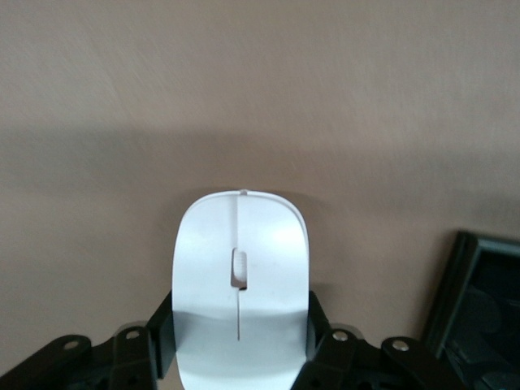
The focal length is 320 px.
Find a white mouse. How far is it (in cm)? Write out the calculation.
Location: (240, 282)
Edges: (172, 290), (308, 290)
Size in the image = 308 - 172 = 136 px
Physical size ~ 5.5 cm
Depth = focal length * physical size / size in the image = 320 * 5.5 / 136 = 12.9 cm
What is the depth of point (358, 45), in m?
0.13
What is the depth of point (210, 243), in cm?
12.6
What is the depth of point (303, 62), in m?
0.13
